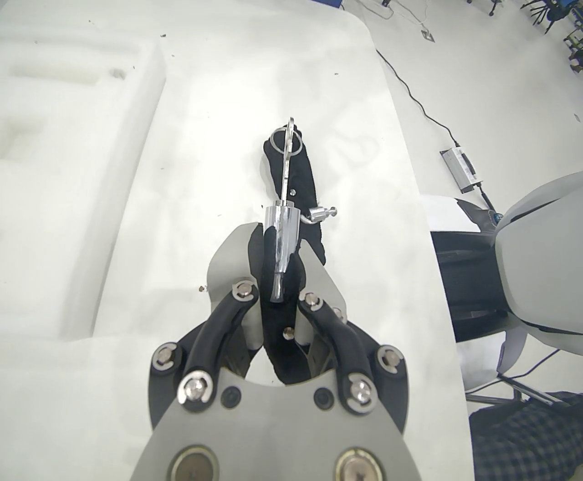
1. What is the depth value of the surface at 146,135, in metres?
0.231 metres.
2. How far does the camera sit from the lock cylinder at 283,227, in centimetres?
12.3 centimetres.
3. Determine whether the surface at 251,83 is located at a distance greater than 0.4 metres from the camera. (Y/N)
N.
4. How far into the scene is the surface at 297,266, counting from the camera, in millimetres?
107 millimetres.
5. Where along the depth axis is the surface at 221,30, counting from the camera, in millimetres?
305 millimetres.
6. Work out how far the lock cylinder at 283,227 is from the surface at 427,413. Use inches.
10.4 inches.
